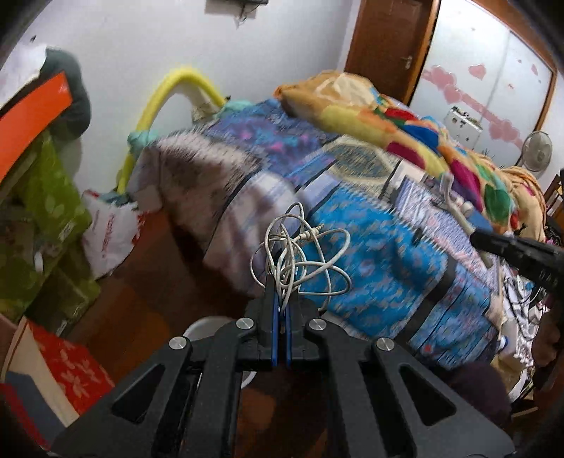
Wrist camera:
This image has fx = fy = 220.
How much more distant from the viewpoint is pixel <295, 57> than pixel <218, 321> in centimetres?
About 103.5 centimeters further away.
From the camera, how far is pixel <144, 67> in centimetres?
60.1 centimeters from the camera.
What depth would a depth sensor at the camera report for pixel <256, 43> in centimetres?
Depth: 105.8 centimeters.
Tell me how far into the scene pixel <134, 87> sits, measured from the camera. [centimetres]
62.5 centimeters from the camera.
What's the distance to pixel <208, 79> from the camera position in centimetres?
Pixel <208, 79> sits about 97.0 centimeters away.
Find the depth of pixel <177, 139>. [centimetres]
I'd estimate 38.9 centimeters.
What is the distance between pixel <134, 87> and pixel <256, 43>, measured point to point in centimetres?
approx 89.3 centimeters
